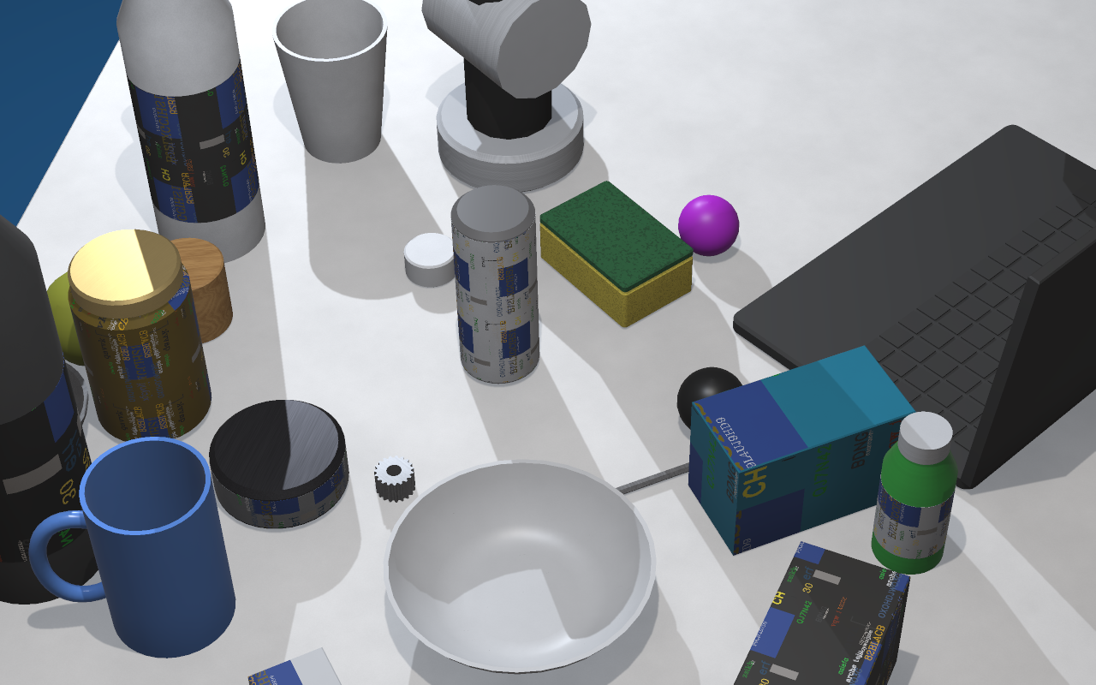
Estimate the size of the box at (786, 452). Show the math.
Actual size: about 14.7 cm
Edges: (690, 487), (913, 408)
Apparent size = sqrt((913 - 690)^2 + (487 - 408)^2) = 237 px
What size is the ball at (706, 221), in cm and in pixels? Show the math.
Actual size: about 4.2 cm
Edges: (688, 202), (730, 247)
Apparent size = sqrt((730 - 688)^2 + (247 - 202)^2) = 62 px
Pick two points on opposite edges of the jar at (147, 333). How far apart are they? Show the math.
Actual size: about 7.3 cm
Edges: (80, 347), (198, 324)
Apparent size = sqrt((198 - 80)^2 + (347 - 324)^2) = 120 px
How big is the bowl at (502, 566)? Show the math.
Actual size: about 15.9 cm
Edges: (384, 566), (655, 566)
Apparent size = 655 - 384 = 271 px
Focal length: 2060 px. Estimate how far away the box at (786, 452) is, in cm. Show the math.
Distance = focal length * actual size / apparent size = 2060 * 14.7 / 237 = 127.8 cm
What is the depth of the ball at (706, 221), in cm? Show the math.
Distance = focal length * actual size / apparent size = 2060 * 4.2 / 62 = 139.5 cm
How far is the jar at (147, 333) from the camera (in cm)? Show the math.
Distance = focal length * actual size / apparent size = 2060 * 7.3 / 120 = 125.3 cm
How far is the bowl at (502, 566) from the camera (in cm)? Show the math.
Distance = focal length * actual size / apparent size = 2060 * 15.9 / 271 = 120.9 cm
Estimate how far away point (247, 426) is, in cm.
129.1
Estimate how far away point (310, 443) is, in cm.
128.0
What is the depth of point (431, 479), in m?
1.30
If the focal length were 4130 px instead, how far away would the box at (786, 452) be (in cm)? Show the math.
Distance = focal length * actual size / apparent size = 4130 * 14.7 / 237 = 256.2 cm
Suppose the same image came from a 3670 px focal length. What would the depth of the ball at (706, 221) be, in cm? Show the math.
Distance = focal length * actual size / apparent size = 3670 * 4.2 / 62 = 248.6 cm
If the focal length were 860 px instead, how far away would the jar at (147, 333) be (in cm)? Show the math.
Distance = focal length * actual size / apparent size = 860 * 7.3 / 120 = 52.3 cm
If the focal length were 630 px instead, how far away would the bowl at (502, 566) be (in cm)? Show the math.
Distance = focal length * actual size / apparent size = 630 * 15.9 / 271 = 37.0 cm
